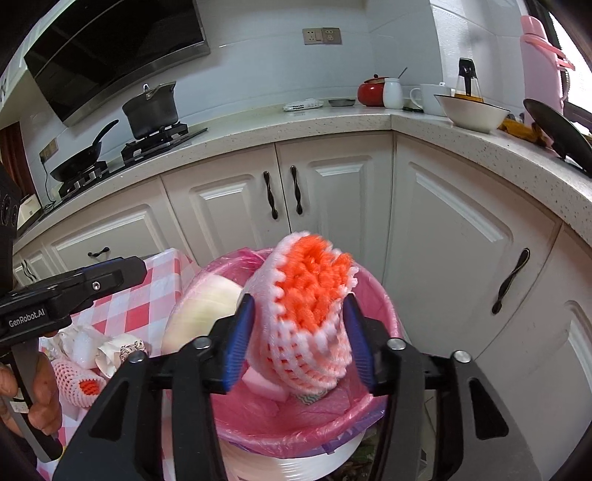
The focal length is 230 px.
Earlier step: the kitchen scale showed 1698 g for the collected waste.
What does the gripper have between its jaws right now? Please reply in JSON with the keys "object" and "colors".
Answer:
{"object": "foam fruit net", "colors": ["pink", "white", "orange"]}
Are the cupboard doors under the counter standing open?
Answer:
No, they're closed.
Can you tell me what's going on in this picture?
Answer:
In a kitchen with pale cabinets and a curved countertop, a gripper holds a foam fruit net over a bin lined with a pink bag, beside a checkered cloth with more odds and ends on it.
Please report how much more distance separates the camera from the spot at pixel (155, 229) than from the bin seen at (377, 296). Report lengths in cm. Format: JSON
Answer:
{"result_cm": 34.2}
What's the depth to the spot at pixel (415, 286)? Report lengths in cm. Format: JSON
Answer:
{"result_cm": 56.1}
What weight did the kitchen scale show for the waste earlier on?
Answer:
The scale showed 1698 g.
